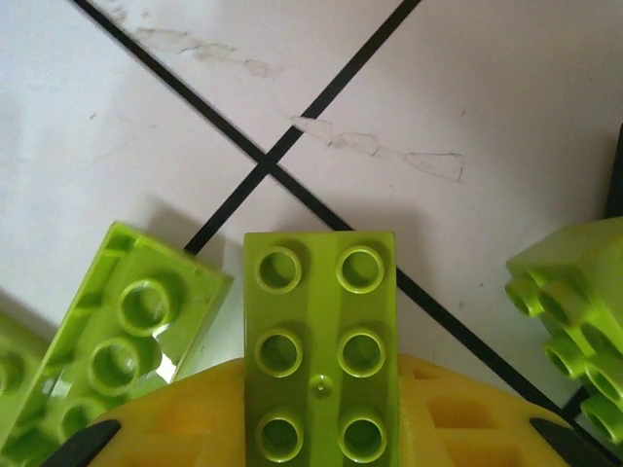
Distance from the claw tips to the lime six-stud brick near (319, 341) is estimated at 15 millimetres.
